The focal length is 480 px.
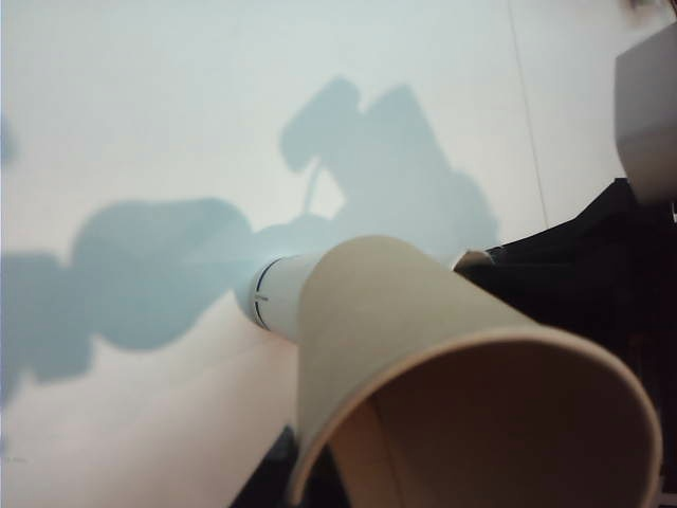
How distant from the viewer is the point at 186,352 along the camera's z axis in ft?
0.967

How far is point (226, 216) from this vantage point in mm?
308

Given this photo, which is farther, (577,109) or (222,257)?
(577,109)

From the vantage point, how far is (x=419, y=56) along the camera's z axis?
40.0cm

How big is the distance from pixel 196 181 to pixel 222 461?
179 mm

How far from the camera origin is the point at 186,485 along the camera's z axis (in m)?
0.296

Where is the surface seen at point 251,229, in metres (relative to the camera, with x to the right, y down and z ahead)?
(-0.064, -0.017, 0.317)

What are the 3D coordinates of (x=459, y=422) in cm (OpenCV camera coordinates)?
(3.4, 5.0, 14.5)

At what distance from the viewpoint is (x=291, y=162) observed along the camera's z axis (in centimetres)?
33.4

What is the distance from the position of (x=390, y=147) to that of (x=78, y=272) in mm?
239

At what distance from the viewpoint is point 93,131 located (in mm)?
264

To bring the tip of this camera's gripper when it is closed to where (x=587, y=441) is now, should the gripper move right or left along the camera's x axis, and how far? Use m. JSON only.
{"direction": "right", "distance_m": 0.066}

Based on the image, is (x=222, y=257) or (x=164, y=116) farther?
(x=222, y=257)

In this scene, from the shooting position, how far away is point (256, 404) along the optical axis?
1.056 feet

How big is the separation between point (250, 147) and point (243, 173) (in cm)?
1.8

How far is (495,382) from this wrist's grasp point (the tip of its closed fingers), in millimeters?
69

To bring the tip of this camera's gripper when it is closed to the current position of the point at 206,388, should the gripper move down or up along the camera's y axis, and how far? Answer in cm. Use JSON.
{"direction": "down", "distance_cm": 4.6}

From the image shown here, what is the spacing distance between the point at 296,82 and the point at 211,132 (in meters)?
0.075

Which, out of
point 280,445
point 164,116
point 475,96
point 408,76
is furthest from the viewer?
point 475,96

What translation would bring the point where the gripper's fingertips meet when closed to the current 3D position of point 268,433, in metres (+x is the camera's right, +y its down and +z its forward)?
(-0.045, 0.083, 0.232)

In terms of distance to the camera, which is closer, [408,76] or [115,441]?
[115,441]

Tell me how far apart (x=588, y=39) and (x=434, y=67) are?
0.853ft

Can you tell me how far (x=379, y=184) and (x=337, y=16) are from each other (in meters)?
0.126

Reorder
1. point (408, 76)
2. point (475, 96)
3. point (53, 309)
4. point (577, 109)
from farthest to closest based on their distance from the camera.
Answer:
1. point (577, 109)
2. point (475, 96)
3. point (408, 76)
4. point (53, 309)

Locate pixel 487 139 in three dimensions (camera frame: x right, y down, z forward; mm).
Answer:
(131, -109, 452)

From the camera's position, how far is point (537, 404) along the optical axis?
12.7 cm

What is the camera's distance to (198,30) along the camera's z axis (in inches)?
11.63
